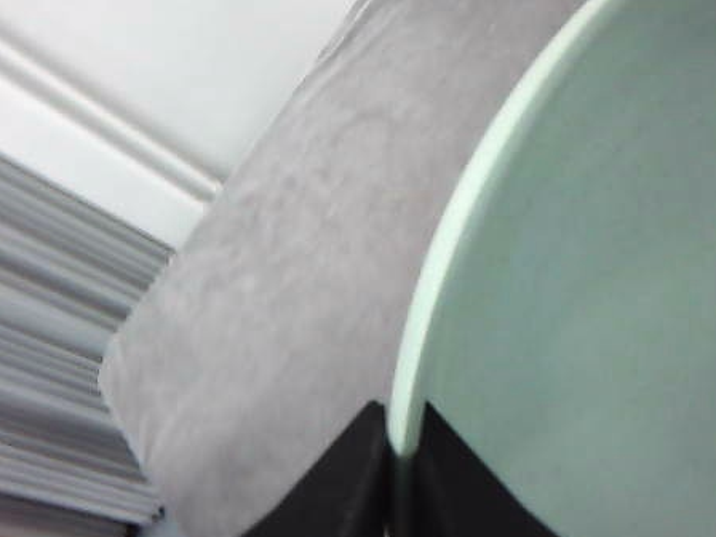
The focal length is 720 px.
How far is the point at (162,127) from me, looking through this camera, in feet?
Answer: 4.9 ft
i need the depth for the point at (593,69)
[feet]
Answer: 0.4 ft
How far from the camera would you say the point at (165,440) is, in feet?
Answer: 2.3 ft
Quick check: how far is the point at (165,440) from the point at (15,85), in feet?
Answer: 2.9 ft
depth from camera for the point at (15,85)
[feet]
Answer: 4.3 ft
